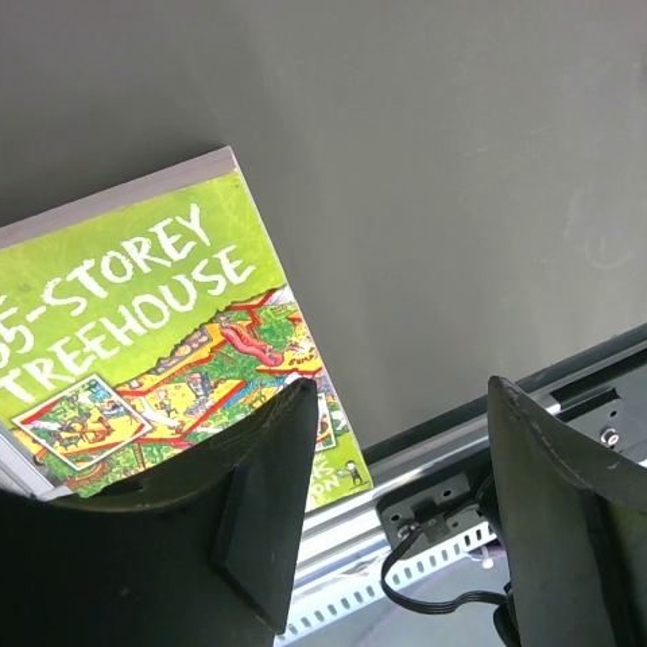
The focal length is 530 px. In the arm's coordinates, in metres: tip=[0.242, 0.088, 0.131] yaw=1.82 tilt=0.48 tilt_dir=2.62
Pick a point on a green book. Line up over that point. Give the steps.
Green book: at (131, 320)
Going straight down, the gripper lands at: (314, 241)
Offset right in the image ≈ -0.081 m
Offset up in the image ≈ -0.011 m
Image right, in the arm's axes = (cos(yaw), sin(yaw)) = (cos(1.82), sin(1.82)) = (-0.247, 0.969)
Image up, in the arm's axes = (-sin(yaw), cos(yaw)) = (-0.969, -0.247)
Move = offset right × image right + offset up × image up = -0.081 × (-0.247, 0.969) + (-0.011) × (-0.969, -0.247) = (0.031, -0.076) m
Goal = tip + move = (0.242, 0.088) + (0.031, -0.076) = (0.273, 0.012) m
Length of the move = √(0.031² + (-0.076)²) = 0.082 m
Lined up before moving (within 0.02 m)? 0.082 ≥ 0.02, so no
